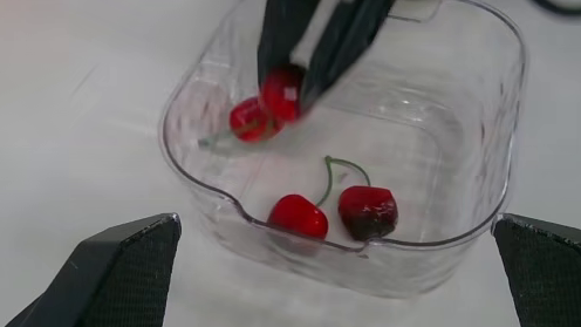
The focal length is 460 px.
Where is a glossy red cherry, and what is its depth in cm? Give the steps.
Position in the image: (368, 209)
Endpoints: (339, 213), (397, 213)
Size in the image = 397 - 339 = 58 px
Real size ~ 3.0 cm
Depth = focal length * real size / size in the image = 460 * 3.0 / 58 = 23.8 cm
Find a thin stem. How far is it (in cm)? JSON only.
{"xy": [329, 159], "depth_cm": 27.9}
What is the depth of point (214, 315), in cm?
22.9
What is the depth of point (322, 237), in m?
0.243
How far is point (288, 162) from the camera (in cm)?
27.8
